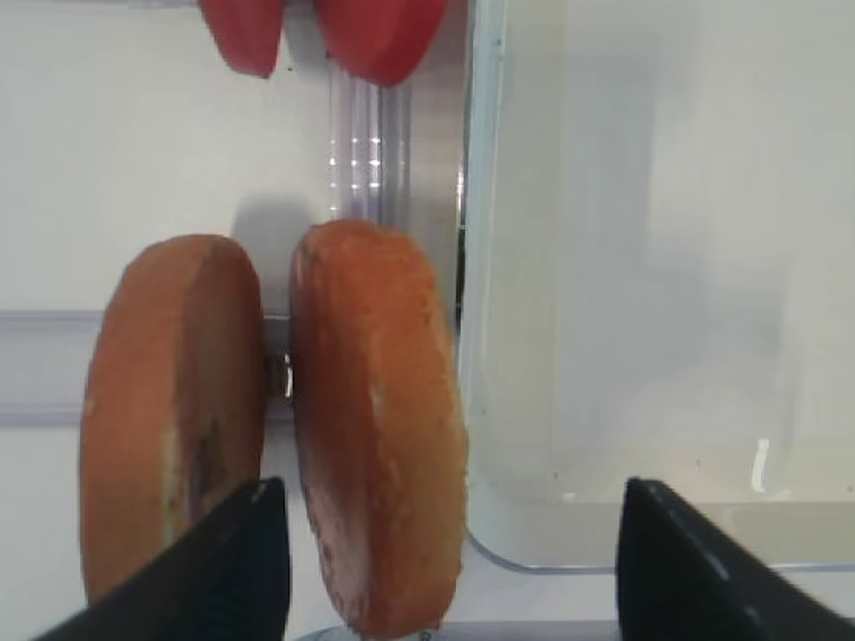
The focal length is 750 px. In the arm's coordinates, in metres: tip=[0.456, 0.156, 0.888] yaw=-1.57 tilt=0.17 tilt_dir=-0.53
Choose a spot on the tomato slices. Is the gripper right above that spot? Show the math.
Tomato slices: at (379, 31)
Spot straight below the gripper: (448, 477)
Gap right in the picture ≈ -0.010 m
Gap up in the picture ≈ 0.079 m
Picture right, in the arm's axes = (cos(yaw), sin(yaw)) = (cos(-1.57), sin(-1.57)) = (0.001, -1.000)
Picture up, in the arm's axes = (-sin(yaw), cos(yaw)) = (1.000, 0.001)
Move = gap right × picture right + gap up × picture up = -0.010 × (0.001, -1.000) + 0.079 × (1.000, 0.001) = (0.079, 0.010) m
Target = tip + move = (0.456, 0.156) + (0.079, 0.010) = (0.535, 0.166) m
Length of the move = √(0.079² + 0.010²) = 0.080 m
Lined up (within 0.02 m)? 0.080 ≥ 0.02, so no
